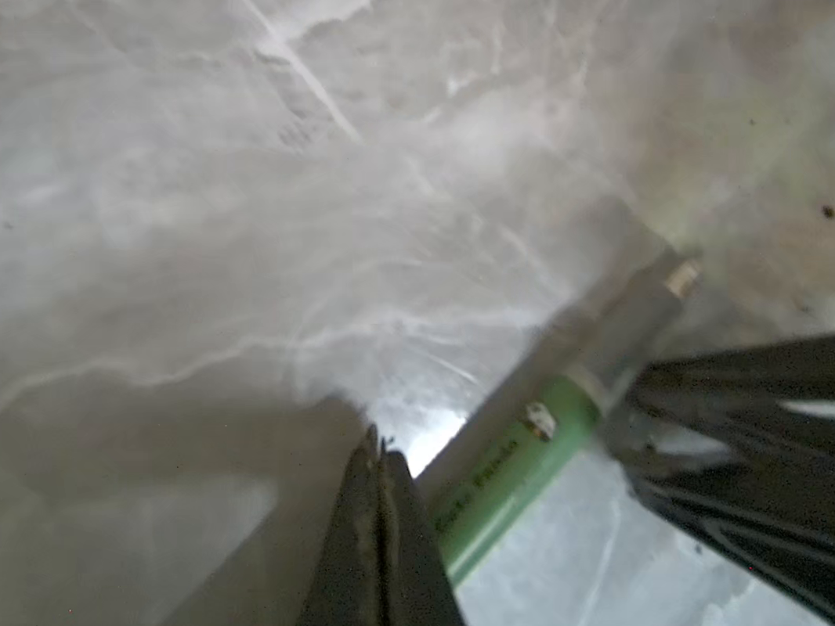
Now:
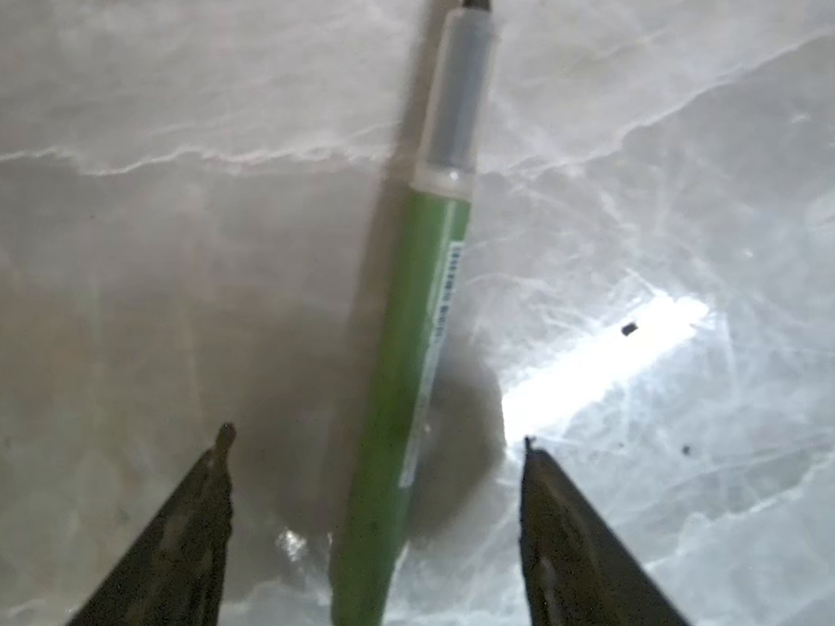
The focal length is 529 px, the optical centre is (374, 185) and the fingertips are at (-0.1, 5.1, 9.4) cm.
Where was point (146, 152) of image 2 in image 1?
[206, 351]
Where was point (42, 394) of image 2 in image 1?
out of view
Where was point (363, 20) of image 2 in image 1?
[415, 195]
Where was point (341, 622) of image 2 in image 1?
out of view
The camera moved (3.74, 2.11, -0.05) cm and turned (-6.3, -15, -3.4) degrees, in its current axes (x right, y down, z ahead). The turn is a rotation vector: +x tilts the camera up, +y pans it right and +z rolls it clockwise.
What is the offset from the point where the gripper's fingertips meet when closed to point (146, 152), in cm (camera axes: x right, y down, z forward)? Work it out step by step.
Match in image 1: (206, 351)
Lens distortion: small
Without the rotation = (206, 351) rotated by (6.3, 15, 3.4) degrees = (345, 277)
Disparity in x = 345 - 146 = 199 px
Pixels from centre = 345 - 374 = -29 px
Depth = (focal length · move right - pixels from centre · move ahead) / disparity = (529 · 3.74 - (-29) · (-0.05)) / 199 = (1978.46 - 1.45) / 199 = 1977.01 / 199 = 9.9 cm
Right of the camera = (x - centre x) · depth / focal length = (146 - 374) · 9.9 / 529 = -4.3 cm
Down from the camera = (y - centre y) · depth / focal length = (152 - 185) · 9.9 / 529 = -0.6 cm
From the fingertips = (right, down, depth) - fingertips = (-4.3, -0.6, 9.9) - (-0.1, 5.1, 9.4) = (-4.2, -5.7, 0.5) cm
If I closed now, would that point be between the fingertips? no
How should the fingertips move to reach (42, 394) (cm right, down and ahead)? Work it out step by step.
Match in image 1: out of view, so can't triangulate
Depth by eye ≈ 10.0 cm
Right of the camera ≈ -6.3 cm
Down from the camera ≈ 3.7 cm
From the fingertips = (right, down, depth) - fingertips = (-6.3, 3.7, 10.0) - (-0.1, 5.1, 9.4) = (-6.2, -1.4, 0.6) cm
If I closed now, would that point be between the fingertips? no
